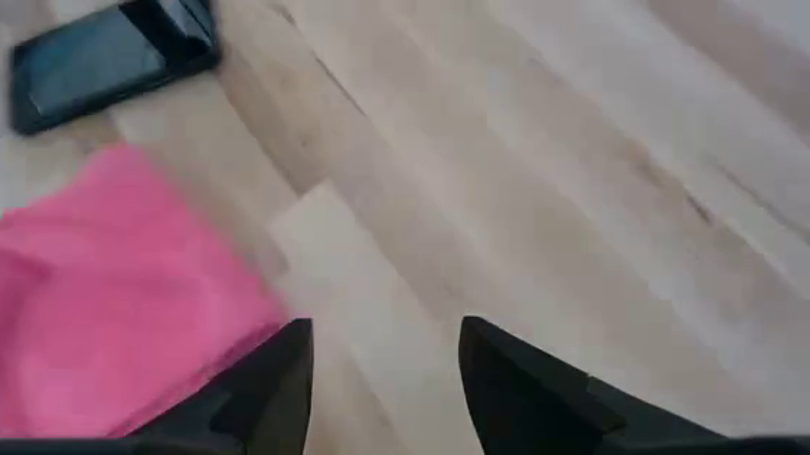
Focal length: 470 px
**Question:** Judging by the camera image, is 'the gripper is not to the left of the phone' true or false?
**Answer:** true

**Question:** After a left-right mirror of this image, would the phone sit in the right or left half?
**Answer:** right

